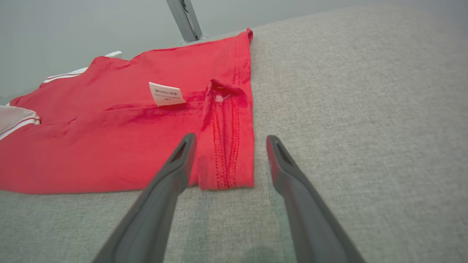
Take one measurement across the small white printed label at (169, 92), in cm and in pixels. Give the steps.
Actual size ≈ 2.8 cm
Edge pixels: (151, 94), (180, 91)
Apparent size = √((180 − 151)² + (94 − 91)²) = 29 px
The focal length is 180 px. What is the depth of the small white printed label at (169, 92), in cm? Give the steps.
Distance = focal length × actual size ÷ apparent size = 180 × 2.8 ÷ 29 = 17.4 cm
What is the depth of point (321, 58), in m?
0.187
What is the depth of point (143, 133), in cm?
16.8
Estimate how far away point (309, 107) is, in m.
0.151
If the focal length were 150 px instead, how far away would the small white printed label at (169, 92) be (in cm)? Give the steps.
Distance = focal length × actual size ÷ apparent size = 150 × 2.8 ÷ 29 = 14.5 cm
